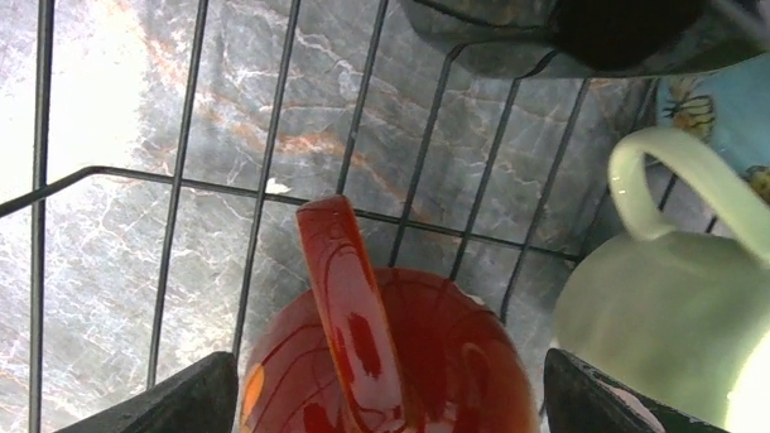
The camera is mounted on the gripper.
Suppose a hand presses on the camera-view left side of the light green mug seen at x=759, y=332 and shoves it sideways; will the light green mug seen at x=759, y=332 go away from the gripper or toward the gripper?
away from the gripper
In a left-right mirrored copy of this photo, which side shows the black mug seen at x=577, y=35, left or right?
left
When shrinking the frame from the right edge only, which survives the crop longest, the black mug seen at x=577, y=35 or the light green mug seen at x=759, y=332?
the black mug
